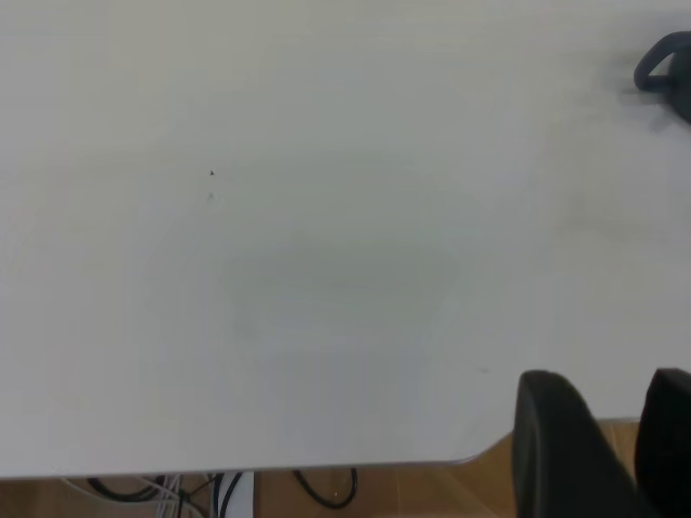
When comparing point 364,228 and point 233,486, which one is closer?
point 364,228

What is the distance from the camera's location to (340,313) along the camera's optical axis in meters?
0.49

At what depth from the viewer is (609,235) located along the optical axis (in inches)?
20.31

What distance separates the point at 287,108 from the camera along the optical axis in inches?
22.40

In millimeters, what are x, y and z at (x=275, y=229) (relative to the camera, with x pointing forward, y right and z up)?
(521, -61, 30)

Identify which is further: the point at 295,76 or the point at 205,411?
the point at 295,76

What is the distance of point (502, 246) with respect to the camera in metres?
0.51

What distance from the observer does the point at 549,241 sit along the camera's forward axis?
514mm

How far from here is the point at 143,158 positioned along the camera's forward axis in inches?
21.61

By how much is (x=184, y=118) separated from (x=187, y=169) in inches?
2.07

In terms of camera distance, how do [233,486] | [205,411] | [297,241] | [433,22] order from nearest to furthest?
[205,411] → [297,241] → [433,22] → [233,486]

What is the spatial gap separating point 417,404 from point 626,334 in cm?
16.2

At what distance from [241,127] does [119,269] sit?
0.16 metres

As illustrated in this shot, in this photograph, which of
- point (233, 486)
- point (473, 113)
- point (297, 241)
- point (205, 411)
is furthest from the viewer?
point (233, 486)

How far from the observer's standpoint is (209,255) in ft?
1.68

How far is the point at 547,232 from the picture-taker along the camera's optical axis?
51.8 centimetres

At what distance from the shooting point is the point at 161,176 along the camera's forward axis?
54.1 centimetres

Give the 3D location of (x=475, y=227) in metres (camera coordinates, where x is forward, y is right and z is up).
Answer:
(0.520, 0.096, 0.031)

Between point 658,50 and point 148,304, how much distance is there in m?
0.46

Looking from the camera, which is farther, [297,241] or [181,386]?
[297,241]

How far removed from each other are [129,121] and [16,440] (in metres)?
0.27

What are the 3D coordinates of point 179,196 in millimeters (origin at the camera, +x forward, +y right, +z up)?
(533, -139, 56)

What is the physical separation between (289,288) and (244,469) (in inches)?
5.27
